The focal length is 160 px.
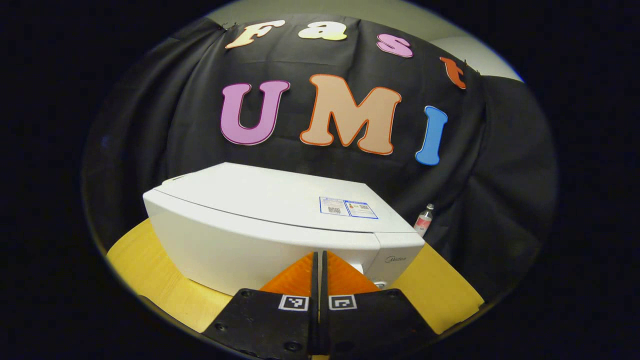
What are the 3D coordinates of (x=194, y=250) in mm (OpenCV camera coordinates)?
(-161, 98, 140)

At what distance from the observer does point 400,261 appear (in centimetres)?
16.2

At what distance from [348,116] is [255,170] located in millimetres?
365

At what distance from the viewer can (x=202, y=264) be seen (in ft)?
0.49

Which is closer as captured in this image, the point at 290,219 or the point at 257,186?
the point at 290,219

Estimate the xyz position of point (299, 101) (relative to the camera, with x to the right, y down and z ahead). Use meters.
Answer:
(-0.073, -0.327, 0.491)

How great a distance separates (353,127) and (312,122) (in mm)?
140

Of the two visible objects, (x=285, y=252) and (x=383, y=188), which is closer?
(x=285, y=252)

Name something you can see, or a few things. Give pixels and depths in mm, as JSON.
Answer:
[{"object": "boxy white microwave oven", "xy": [280, 225], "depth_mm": 159}]

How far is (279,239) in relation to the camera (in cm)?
13.7

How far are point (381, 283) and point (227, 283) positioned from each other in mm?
227

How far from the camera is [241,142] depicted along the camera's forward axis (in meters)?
0.55

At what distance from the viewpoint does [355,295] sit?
6.5 cm

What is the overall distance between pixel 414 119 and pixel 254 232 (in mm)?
654

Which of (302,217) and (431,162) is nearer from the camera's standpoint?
(302,217)

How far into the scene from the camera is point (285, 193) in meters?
0.25

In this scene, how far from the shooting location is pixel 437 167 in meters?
0.56

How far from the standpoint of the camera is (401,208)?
622mm
